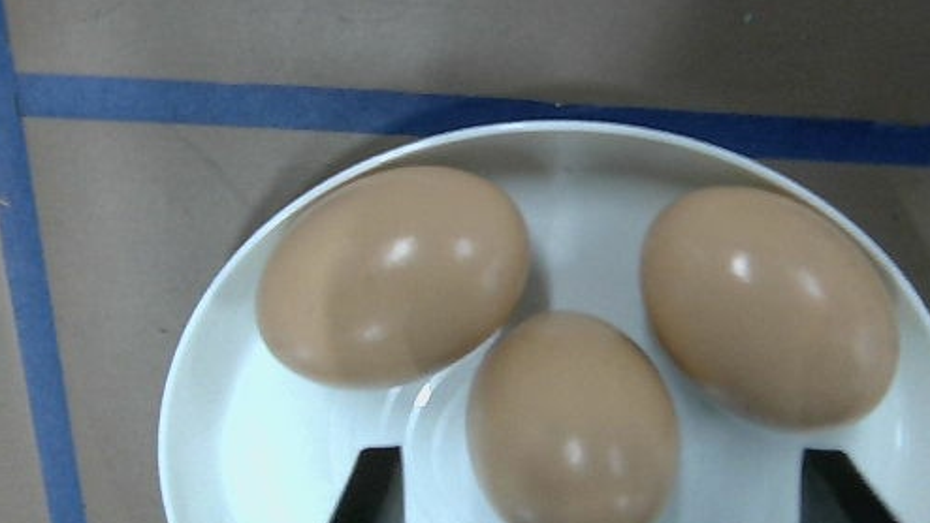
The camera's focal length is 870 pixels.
Input: narrower than 4 centimetres, the brown egg located at (769, 307)?
Output: no
Input: Any idea how far the white plate located at (258, 444) is from the brown egg located at (769, 307)?
Output: roughly 13 centimetres
Input: How far away from the viewer does the white plate located at (258, 444) sit?
Output: roughly 21 centimetres
